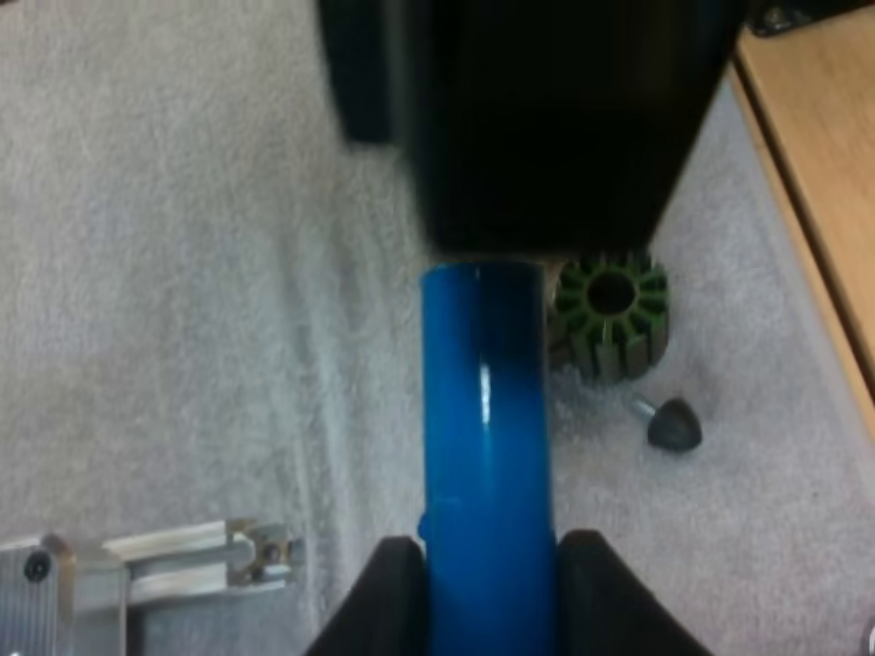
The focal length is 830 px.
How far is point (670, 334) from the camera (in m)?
0.320
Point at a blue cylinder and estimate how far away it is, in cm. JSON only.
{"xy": [487, 522], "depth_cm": 9.1}
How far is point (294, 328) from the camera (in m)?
0.359
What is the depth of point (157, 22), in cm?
44.1
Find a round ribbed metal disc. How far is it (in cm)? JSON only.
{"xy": [609, 317], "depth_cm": 28.7}
